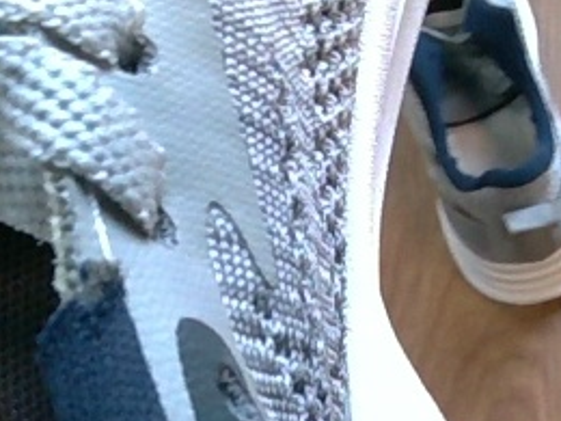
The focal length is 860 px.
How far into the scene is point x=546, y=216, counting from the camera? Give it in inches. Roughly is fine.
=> roughly 18 inches
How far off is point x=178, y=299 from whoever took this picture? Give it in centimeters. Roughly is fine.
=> roughly 7 centimeters
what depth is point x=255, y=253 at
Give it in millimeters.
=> roughly 81 millimeters
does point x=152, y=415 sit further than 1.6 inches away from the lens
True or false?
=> true
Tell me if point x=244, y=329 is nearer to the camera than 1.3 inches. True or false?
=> false
